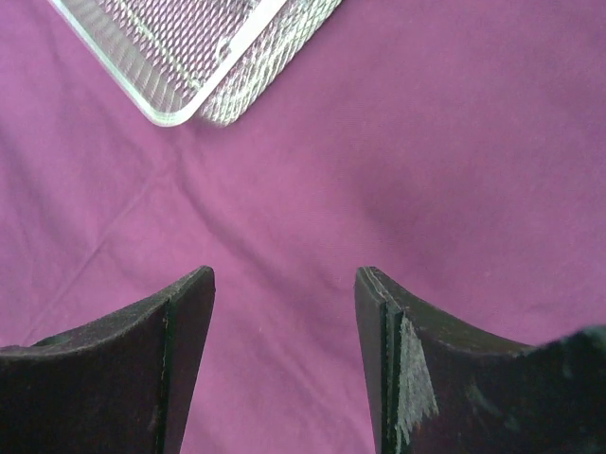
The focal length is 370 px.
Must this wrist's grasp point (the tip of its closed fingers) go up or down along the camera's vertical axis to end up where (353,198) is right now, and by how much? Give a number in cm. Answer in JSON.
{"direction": "up", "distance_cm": 4.0}

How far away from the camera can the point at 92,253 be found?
34.8cm

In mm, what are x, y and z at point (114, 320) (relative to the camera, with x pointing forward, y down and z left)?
(87, 21, 45)

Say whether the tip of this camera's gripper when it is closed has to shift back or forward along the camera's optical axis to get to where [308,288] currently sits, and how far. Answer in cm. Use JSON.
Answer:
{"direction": "forward", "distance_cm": 13.6}

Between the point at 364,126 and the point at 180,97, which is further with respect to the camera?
the point at 180,97

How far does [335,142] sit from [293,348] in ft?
0.531

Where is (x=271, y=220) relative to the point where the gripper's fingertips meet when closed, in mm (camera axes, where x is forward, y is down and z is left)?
(142, -24, 17)

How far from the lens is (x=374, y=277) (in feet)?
0.412

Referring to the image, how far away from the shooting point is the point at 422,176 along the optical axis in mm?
256

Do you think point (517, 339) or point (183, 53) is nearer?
point (517, 339)

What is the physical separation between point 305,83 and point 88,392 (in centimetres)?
26.0

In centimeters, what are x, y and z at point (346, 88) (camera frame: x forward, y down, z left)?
(26.8, -10.3, -3.1)

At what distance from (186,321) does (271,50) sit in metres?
0.234

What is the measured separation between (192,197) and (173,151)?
0.042 meters

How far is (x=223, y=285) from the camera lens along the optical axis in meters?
0.308

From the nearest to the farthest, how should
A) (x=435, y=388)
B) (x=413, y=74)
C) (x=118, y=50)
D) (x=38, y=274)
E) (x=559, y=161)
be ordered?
(x=435, y=388) < (x=559, y=161) < (x=413, y=74) < (x=118, y=50) < (x=38, y=274)

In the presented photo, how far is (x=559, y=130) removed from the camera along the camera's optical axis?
23.0cm

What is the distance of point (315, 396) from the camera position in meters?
0.290

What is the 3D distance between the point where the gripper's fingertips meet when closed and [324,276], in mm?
136

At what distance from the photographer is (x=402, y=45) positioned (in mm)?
255

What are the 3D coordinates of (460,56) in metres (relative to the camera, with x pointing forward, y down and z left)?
(0.244, -0.115, -0.104)

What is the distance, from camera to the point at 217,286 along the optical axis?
310mm

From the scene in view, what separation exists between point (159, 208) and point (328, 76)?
178mm

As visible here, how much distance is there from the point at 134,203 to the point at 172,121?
0.124 m

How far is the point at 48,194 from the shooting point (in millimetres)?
360

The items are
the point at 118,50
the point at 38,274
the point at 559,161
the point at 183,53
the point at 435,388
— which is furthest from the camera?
the point at 38,274

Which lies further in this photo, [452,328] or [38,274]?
[38,274]
